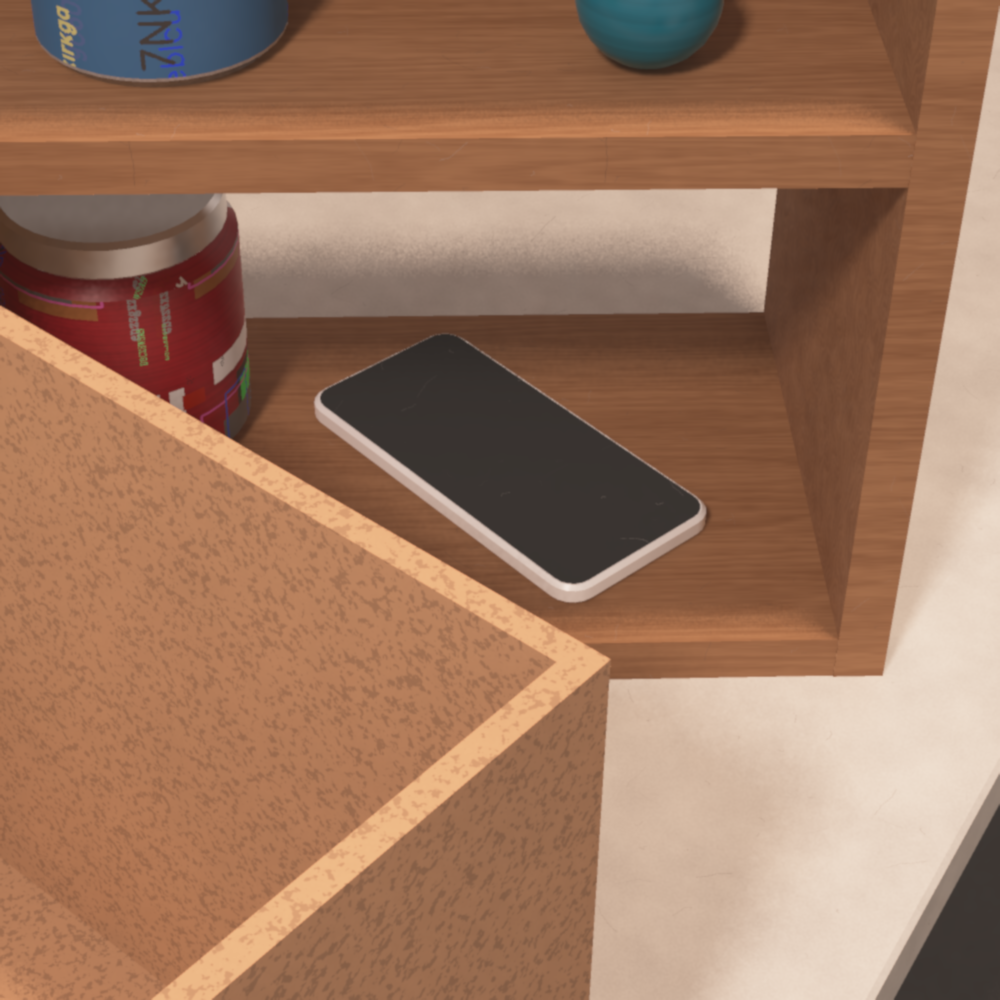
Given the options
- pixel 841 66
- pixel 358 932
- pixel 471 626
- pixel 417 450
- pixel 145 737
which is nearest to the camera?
pixel 358 932

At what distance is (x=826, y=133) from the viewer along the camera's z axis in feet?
1.974

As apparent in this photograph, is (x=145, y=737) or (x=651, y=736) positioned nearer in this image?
(x=145, y=737)

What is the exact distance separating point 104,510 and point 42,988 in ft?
0.603

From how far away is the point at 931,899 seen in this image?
0.666 meters

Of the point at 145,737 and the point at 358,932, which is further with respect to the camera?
the point at 145,737

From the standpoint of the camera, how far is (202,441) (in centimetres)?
47.5

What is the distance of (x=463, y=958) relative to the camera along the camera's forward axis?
0.430m

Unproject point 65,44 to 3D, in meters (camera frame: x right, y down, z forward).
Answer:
(-0.123, -0.129, 0.613)

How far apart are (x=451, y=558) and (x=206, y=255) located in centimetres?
13.4

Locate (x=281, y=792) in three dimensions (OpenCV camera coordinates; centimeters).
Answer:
(-5.3, 7.1, 52.4)

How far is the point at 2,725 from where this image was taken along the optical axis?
2.017 feet

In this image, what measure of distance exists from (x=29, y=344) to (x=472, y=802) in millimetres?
170

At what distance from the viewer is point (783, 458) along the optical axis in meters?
0.799

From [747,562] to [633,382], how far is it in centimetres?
11.0

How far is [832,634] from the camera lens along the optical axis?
0.726m

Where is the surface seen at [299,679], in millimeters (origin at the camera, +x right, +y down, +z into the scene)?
(-45, 41, 492)

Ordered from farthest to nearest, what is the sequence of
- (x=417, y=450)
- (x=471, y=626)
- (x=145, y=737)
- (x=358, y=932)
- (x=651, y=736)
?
(x=417, y=450), (x=651, y=736), (x=145, y=737), (x=471, y=626), (x=358, y=932)

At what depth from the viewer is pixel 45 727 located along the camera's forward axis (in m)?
0.596

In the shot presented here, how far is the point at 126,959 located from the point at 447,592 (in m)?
0.250

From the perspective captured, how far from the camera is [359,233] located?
943mm

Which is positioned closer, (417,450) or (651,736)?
(651,736)

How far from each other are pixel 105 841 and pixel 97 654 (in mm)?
78
